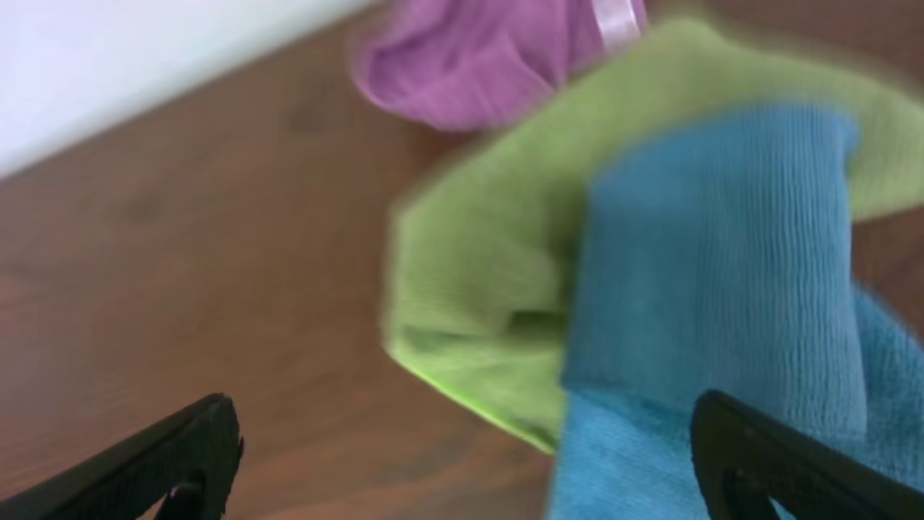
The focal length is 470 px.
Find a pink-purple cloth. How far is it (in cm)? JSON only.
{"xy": [464, 64], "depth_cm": 25.1}
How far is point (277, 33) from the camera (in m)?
0.372
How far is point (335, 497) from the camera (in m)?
0.226
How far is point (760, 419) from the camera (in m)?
0.078
